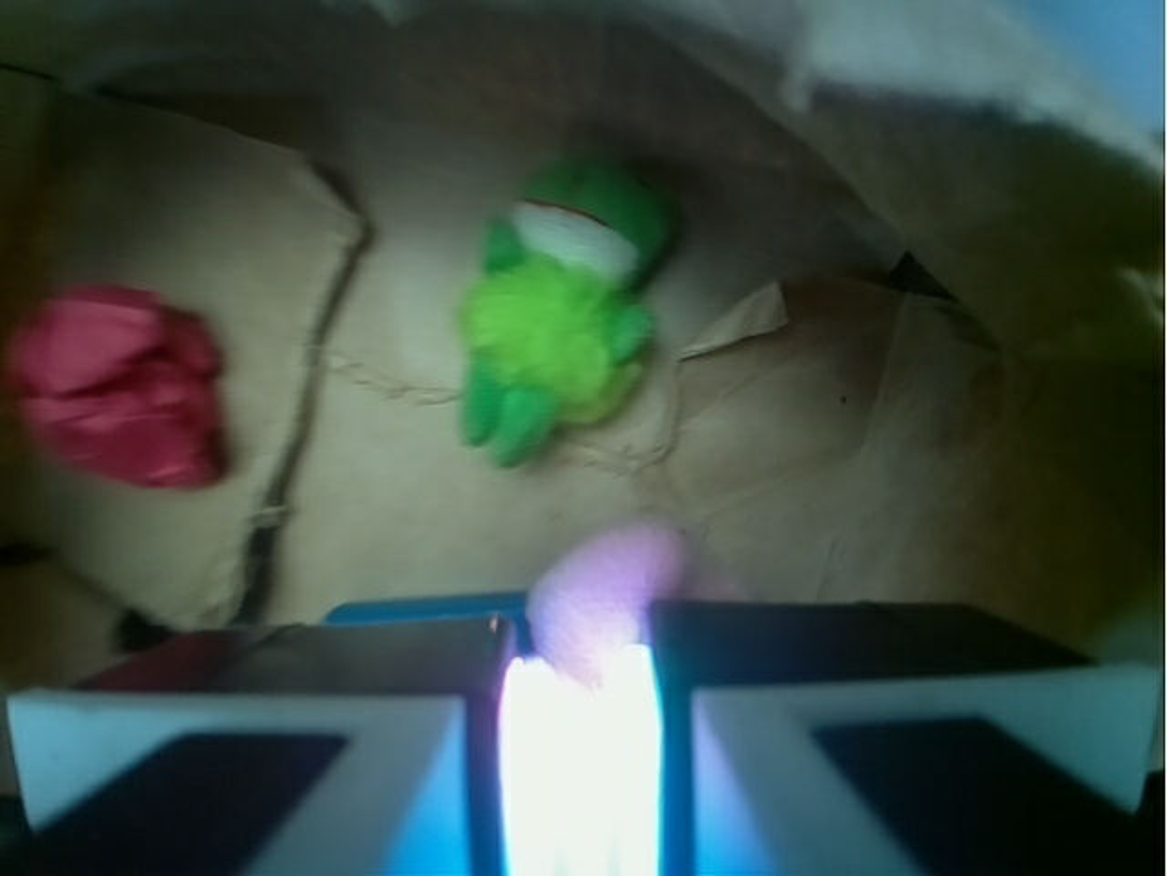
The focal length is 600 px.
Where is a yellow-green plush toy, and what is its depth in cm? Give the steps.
Location: (557, 329)
Edges: (470, 288), (647, 342)
Apparent size = sqrt((647 - 470)^2 + (342 - 288)^2) = 185 px
True size ≈ 4.4 cm
Distance from the camera = focal length * true size / apparent size = 600 * 4.4 / 185 = 14.3 cm
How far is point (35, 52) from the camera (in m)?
0.148
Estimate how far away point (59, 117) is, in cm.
17.5
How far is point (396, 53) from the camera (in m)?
0.153
